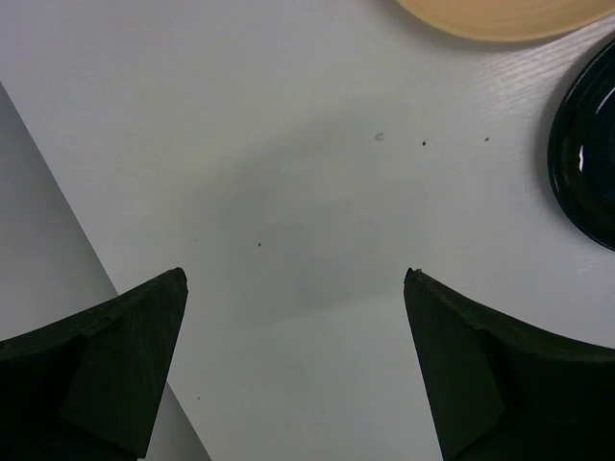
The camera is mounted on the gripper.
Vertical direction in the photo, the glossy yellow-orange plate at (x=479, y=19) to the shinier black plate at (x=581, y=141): down.
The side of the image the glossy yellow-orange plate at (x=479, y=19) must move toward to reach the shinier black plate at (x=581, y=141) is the right.
